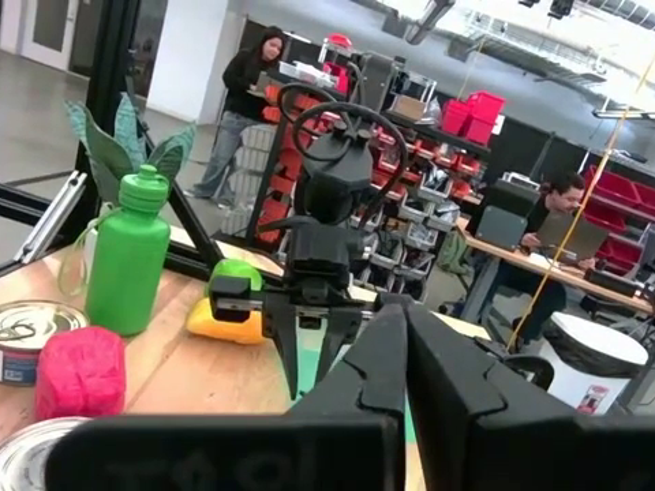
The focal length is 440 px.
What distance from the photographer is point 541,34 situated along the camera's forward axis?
4.375m

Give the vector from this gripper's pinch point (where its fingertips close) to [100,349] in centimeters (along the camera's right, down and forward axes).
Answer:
(-21.4, 7.1, 28.5)

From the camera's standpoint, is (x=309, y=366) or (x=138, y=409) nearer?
(x=309, y=366)

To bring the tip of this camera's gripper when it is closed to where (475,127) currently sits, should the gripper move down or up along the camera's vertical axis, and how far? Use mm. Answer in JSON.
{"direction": "up", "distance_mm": 605}

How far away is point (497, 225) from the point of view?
7.337 ft

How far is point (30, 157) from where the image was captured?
3.247m

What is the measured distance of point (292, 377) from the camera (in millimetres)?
372

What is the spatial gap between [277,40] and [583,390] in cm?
274.3

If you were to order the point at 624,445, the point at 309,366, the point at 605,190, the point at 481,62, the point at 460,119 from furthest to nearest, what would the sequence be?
the point at 481,62, the point at 605,190, the point at 460,119, the point at 309,366, the point at 624,445

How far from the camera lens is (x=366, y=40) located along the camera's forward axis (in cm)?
477.0

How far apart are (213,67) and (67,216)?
4973mm

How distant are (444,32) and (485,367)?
17.257 ft

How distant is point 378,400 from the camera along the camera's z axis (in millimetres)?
61

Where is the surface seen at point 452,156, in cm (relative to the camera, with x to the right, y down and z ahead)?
(64.4, -45.9, 222.9)

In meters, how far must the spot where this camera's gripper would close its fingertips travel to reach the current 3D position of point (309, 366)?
0.287

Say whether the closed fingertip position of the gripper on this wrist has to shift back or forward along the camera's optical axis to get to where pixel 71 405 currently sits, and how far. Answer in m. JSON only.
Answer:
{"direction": "forward", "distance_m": 0.251}

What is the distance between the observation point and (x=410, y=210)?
226.8cm

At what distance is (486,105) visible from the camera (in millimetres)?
2101

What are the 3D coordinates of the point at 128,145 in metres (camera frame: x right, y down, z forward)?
(-0.259, -0.132, 0.598)

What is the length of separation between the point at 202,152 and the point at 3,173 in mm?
1820

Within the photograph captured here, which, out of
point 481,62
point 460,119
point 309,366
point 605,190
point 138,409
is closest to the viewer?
point 309,366

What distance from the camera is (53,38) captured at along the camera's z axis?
16.814 ft

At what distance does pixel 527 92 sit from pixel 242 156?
345.6cm

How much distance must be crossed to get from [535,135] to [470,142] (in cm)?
274.6

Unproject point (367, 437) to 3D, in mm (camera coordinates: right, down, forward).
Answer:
(3, 15, 34)

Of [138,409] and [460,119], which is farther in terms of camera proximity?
[460,119]

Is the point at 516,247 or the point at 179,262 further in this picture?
the point at 516,247
